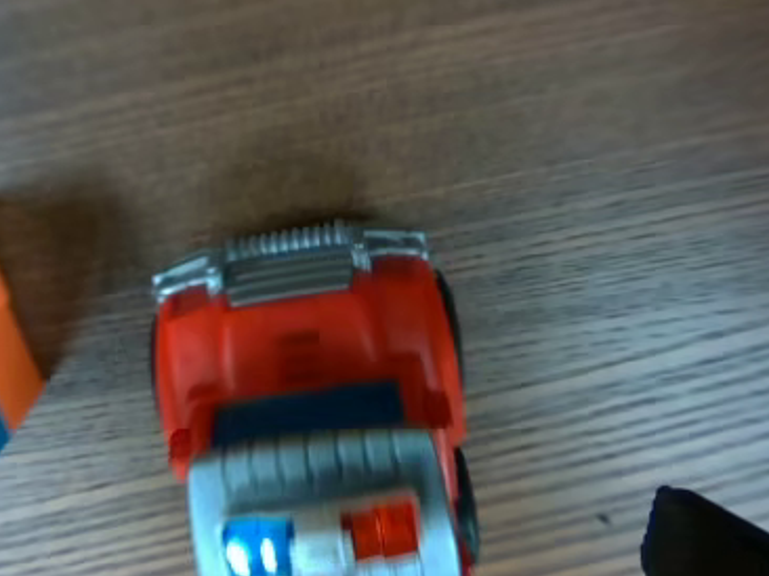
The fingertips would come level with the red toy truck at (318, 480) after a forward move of 0.7 centimeters.
